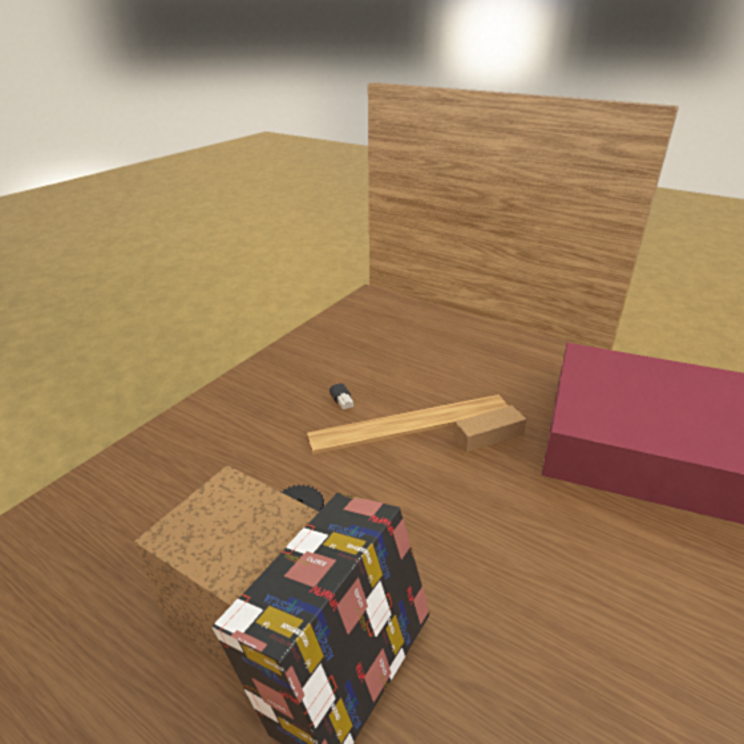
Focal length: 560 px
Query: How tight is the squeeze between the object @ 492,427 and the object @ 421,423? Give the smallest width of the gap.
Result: 1.0 cm
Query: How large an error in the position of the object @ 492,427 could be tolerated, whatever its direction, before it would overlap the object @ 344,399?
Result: 10.8 cm
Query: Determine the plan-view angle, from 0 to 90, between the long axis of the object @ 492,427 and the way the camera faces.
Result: 67 deg
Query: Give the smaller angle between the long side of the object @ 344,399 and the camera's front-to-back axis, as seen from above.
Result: 23 deg
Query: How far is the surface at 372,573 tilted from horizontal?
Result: 74 deg
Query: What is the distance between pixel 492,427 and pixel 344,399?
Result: 15.1 cm
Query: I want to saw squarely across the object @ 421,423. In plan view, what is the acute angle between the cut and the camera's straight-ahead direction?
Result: 17 deg
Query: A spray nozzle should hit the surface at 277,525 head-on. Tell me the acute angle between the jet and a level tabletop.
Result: 90 deg
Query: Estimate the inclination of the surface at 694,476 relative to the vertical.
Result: 0 deg
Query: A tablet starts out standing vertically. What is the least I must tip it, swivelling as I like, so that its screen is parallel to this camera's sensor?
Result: 34 deg
